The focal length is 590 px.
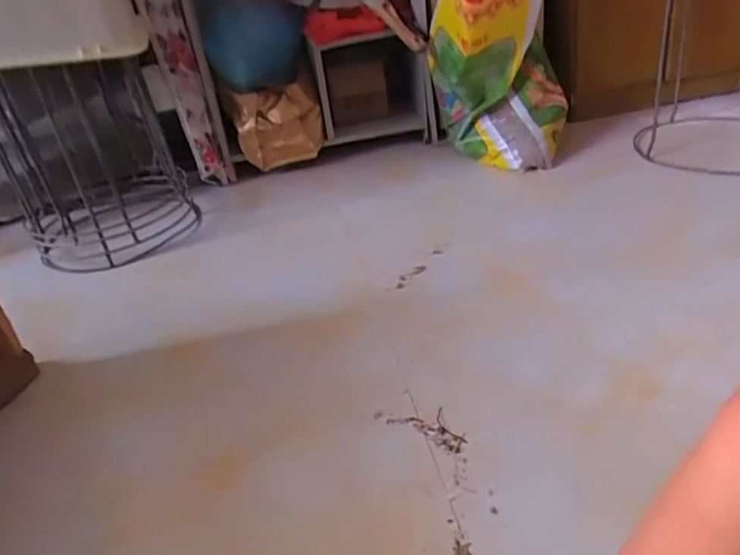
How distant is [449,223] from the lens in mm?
1053

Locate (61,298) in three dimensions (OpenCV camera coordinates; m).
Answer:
(-0.551, 0.038, 1.057)

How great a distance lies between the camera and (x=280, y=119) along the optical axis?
1.291 meters

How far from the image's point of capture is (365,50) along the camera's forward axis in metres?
1.232

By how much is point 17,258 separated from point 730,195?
4.432 feet

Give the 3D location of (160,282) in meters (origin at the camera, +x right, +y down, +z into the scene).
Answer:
(-0.381, 0.009, 1.071)

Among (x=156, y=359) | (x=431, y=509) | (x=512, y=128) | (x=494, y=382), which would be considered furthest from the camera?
(x=512, y=128)

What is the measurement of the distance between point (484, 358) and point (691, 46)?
95.6 centimetres

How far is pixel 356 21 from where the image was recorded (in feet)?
3.712

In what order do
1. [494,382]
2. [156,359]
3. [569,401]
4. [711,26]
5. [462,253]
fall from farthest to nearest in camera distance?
[711,26], [462,253], [156,359], [494,382], [569,401]

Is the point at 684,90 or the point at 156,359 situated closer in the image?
the point at 156,359

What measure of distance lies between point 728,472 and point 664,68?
4.034 feet

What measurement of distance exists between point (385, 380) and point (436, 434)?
0.387 ft

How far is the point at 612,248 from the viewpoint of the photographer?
0.989m

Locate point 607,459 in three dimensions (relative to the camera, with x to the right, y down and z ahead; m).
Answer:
(0.254, 0.195, 0.628)

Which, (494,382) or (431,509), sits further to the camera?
(494,382)

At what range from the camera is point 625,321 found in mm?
847

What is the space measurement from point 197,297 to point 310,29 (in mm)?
580

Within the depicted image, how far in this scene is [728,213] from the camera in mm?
980

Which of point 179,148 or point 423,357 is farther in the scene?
point 179,148

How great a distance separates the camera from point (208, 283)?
1083 millimetres

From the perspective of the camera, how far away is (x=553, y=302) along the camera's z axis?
0.916m

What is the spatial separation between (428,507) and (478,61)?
863mm
